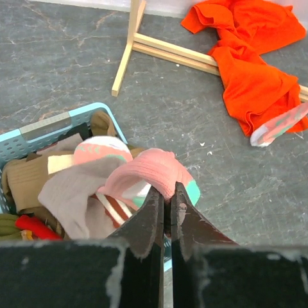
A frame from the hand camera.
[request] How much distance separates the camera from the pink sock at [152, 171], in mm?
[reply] about 137 mm
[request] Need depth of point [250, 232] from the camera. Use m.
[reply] about 0.532 m
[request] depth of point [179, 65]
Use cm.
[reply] about 64.8 cm
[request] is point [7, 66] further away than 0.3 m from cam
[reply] yes
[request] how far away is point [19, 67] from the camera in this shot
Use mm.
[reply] about 580 mm
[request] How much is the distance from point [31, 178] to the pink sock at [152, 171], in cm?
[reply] about 33.9 cm
